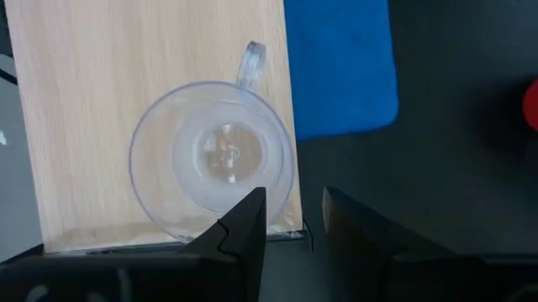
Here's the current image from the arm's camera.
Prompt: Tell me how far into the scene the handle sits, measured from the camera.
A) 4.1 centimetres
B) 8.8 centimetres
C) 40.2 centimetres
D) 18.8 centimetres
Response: D

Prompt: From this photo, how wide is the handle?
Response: 1.5 centimetres

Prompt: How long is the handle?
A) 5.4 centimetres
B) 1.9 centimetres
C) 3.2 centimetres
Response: C

